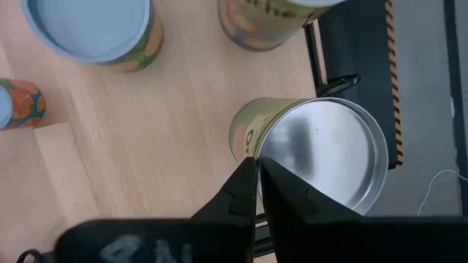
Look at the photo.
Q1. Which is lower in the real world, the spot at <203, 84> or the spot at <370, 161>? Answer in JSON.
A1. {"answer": "spot at <203, 84>"}

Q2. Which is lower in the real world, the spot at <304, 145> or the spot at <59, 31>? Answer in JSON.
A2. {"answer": "spot at <59, 31>"}

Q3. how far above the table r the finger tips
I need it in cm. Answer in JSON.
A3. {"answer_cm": 9.4}

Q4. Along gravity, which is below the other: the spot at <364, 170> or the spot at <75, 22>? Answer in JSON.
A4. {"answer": "spot at <75, 22>"}

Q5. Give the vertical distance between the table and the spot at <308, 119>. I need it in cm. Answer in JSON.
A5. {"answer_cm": 7.5}

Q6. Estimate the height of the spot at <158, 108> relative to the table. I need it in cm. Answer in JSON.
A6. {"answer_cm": 0.0}

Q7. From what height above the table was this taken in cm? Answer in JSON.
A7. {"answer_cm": 19.8}

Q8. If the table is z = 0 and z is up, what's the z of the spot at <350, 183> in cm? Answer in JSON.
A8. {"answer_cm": 7.6}

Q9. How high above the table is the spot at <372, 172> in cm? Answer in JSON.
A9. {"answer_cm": 7.6}

